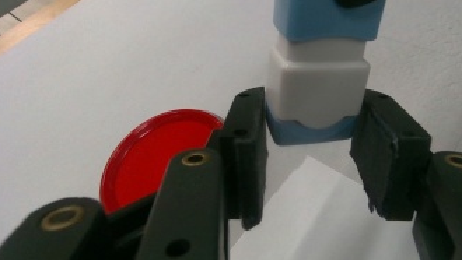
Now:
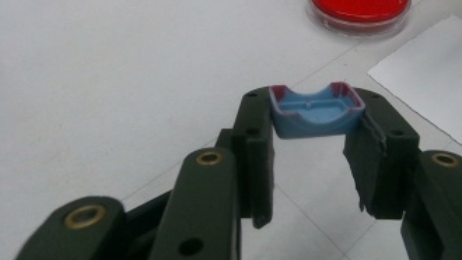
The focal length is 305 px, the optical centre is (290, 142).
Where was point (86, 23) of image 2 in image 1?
out of view
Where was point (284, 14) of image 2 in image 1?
hidden
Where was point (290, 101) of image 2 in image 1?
moved
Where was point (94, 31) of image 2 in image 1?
out of view
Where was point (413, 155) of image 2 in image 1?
on the gripper
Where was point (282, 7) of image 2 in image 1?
hidden
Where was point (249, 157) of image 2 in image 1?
on the gripper
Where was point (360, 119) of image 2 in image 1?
on the gripper
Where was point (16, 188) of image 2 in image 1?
out of view
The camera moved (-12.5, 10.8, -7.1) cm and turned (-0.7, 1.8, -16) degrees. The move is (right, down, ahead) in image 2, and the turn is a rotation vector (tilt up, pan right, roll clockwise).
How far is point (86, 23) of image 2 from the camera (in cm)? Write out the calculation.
In image 1: out of view, so can't triangulate
Depth ≈ 23.3 cm
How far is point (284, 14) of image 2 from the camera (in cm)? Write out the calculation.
In image 1: hidden, so can't triangulate
Depth ≈ 23.9 cm
